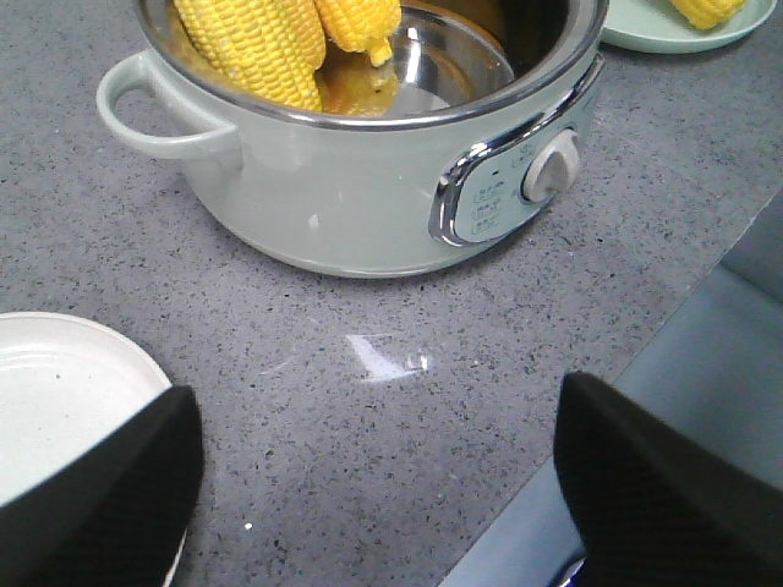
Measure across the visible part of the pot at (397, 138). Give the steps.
Physical size ~ 21.8 cm
Endpoints: (118, 138), (584, 138)
Apparent size = 584 - 118 = 466 px
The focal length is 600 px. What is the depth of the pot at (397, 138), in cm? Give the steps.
Distance = focal length * physical size / apparent size = 600 * 21.8 / 466 = 28.1 cm
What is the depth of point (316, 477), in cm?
30.5
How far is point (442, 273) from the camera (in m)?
0.370
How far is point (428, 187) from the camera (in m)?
0.278
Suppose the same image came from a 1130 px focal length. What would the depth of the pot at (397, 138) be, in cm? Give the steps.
Distance = focal length * physical size / apparent size = 1130 * 21.8 / 466 = 52.9 cm
